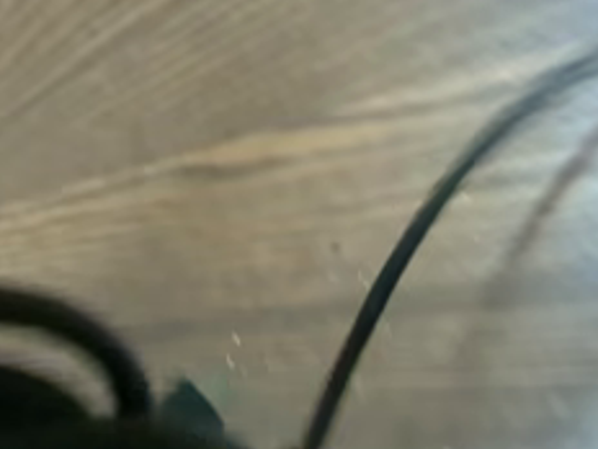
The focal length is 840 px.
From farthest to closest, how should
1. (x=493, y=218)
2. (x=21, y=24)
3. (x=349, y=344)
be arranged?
(x=21, y=24) → (x=349, y=344) → (x=493, y=218)

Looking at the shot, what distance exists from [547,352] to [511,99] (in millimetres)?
85

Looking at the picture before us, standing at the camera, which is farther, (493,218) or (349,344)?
(349,344)

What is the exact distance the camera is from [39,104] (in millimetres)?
427

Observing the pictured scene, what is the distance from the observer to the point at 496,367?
0.990 ft

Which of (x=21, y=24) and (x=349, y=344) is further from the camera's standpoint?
(x=21, y=24)

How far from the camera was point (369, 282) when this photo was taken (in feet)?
1.073

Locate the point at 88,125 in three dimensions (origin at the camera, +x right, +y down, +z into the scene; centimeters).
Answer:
(-10.5, -5.0, 40.8)

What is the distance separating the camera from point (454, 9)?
1.021 ft

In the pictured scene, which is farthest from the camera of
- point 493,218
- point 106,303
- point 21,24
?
point 21,24

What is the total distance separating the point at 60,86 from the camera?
16.47 inches

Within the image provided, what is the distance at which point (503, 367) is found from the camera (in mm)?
301

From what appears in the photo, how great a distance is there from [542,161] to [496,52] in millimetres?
41

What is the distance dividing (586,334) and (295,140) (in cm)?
12.9

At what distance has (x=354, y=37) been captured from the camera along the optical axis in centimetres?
33.2

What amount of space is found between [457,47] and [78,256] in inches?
8.17

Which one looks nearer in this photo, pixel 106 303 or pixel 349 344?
pixel 349 344

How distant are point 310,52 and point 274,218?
0.222 ft

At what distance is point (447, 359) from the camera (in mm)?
311

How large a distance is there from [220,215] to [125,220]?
5.7cm

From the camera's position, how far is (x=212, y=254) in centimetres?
36.5

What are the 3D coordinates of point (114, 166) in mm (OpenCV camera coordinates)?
(-90, -28, 397)

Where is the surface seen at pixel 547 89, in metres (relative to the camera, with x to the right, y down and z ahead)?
(0.079, -0.044, 0.295)
